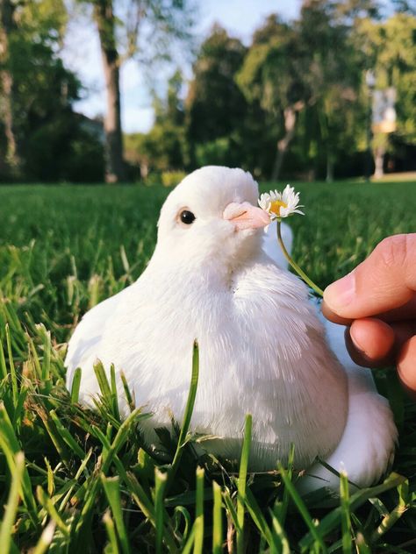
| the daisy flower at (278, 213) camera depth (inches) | 11.2 |
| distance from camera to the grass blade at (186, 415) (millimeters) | 265 |
